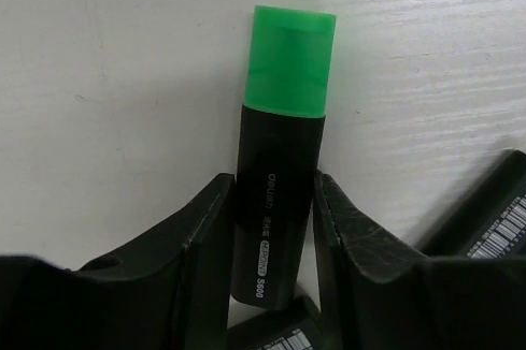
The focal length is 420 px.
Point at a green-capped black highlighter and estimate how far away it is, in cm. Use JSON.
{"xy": [282, 119], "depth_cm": 12.8}
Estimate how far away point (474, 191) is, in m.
0.144
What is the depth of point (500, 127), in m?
0.141
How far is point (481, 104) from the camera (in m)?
0.140
